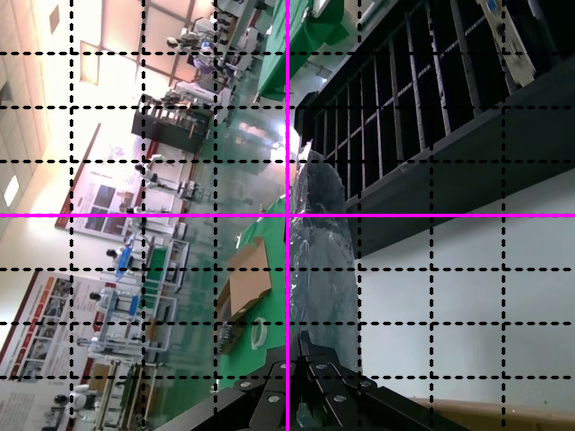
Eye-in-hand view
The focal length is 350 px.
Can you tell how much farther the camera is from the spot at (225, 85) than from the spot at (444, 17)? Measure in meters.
6.31
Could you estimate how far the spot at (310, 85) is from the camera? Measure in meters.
2.71
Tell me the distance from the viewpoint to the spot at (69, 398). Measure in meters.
5.56
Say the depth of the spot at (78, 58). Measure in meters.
7.54
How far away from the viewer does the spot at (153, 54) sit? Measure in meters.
7.53
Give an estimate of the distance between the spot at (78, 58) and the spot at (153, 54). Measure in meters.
1.62
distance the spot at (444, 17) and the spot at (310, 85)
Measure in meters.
2.31
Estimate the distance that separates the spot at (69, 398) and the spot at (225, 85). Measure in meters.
6.02
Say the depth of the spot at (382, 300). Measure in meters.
0.62
